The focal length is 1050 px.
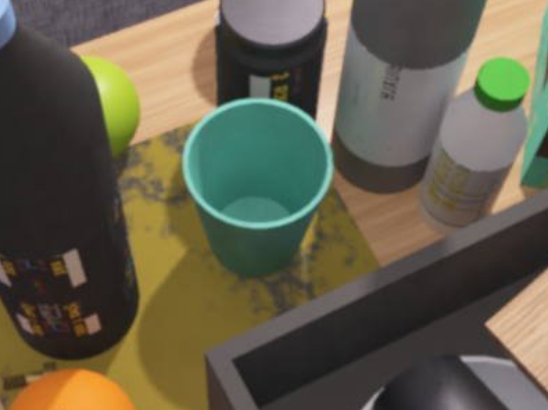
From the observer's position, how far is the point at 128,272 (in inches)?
25.21

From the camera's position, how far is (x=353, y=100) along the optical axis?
675 mm

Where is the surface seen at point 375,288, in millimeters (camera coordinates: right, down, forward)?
(56, 47, 584)

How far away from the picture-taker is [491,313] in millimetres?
706

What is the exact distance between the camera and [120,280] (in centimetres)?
62.8

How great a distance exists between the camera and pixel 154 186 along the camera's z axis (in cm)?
74.7

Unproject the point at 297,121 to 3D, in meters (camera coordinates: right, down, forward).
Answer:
(0.015, -0.053, 0.664)

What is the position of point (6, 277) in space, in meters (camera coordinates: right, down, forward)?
(-0.148, 0.040, 0.574)

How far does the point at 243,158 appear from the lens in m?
0.705

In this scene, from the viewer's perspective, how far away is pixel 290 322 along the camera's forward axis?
573 millimetres

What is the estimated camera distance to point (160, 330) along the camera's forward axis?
69.5 centimetres

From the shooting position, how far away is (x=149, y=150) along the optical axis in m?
0.762
